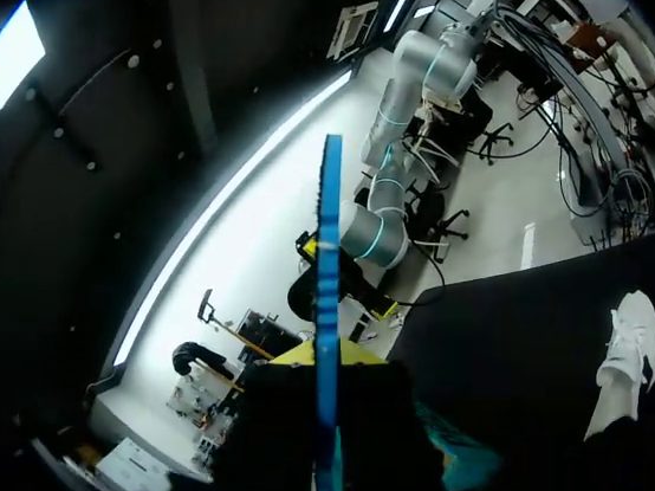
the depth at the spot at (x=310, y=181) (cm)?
336.1
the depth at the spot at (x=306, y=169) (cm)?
339.5
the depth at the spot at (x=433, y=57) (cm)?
37.2
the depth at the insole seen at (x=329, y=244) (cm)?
8.1
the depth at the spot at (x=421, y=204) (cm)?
260.1
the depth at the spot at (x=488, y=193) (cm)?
215.1
